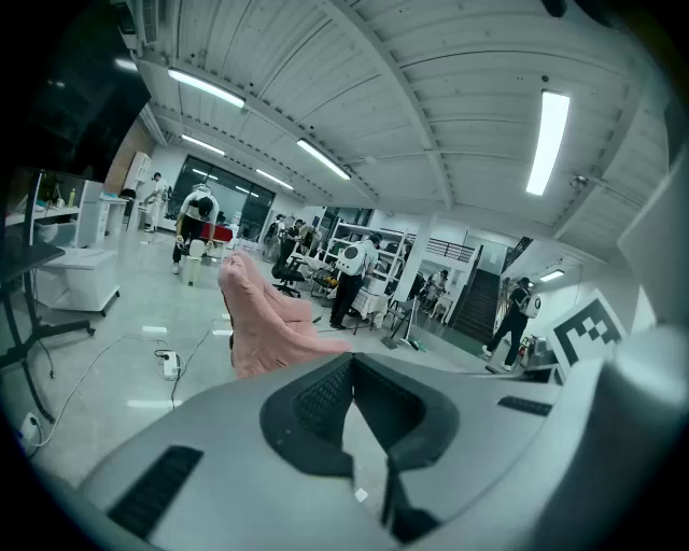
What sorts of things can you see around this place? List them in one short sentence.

I can see an armchair, several people, desks, shelves, a staircase, cables on the floor and ceiling lights.

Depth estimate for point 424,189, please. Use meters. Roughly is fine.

2.9 m

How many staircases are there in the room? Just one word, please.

One

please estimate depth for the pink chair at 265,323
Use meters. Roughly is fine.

0.5 m

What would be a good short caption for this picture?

People at work in a bright workshop

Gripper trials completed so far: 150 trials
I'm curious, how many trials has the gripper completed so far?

The gripper has completed 150 trials so far.

